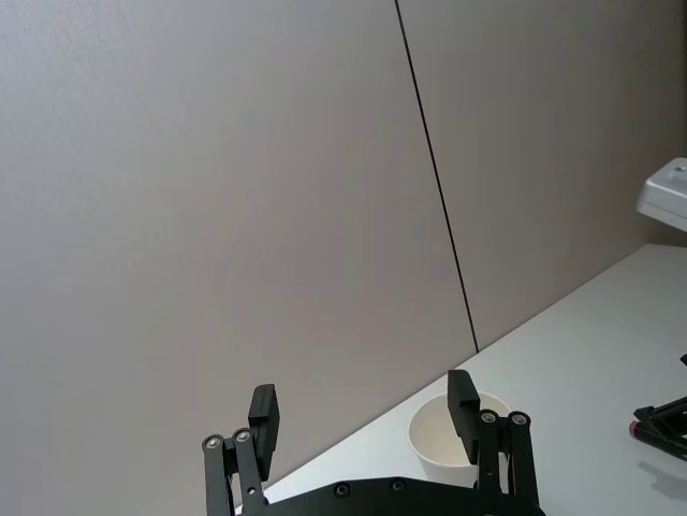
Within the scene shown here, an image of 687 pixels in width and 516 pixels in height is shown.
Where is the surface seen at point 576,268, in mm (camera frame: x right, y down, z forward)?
(387, 27, 701)

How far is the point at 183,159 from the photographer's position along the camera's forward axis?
402 mm

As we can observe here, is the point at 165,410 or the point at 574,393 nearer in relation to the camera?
the point at 165,410

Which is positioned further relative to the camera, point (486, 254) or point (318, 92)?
point (486, 254)

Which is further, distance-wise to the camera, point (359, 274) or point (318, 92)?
point (359, 274)

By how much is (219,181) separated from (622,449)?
1.550ft

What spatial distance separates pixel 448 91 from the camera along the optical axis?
0.533m

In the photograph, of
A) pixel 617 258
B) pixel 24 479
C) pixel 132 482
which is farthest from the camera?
pixel 617 258

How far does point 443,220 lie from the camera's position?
0.558 metres

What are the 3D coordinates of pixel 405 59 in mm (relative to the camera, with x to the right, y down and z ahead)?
(71, -227, 499)

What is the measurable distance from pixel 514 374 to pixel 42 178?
1.831 feet

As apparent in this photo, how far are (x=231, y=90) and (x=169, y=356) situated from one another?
0.270 m

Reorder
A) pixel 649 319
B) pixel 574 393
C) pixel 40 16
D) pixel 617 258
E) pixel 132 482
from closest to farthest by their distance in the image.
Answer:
pixel 40 16 → pixel 132 482 → pixel 574 393 → pixel 649 319 → pixel 617 258

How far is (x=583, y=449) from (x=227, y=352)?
37.4 cm

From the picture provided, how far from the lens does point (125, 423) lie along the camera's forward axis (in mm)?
409

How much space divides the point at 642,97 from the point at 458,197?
1.415 ft

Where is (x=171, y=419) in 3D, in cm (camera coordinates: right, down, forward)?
(-17.8, 17.2, 43.0)

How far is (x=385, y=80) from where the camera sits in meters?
0.491

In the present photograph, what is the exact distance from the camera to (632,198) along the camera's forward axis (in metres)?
0.746

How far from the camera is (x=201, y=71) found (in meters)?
0.399

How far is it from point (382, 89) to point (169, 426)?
17.07 inches

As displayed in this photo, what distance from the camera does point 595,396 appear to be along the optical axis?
0.476m

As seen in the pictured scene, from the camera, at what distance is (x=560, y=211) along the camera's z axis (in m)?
0.662
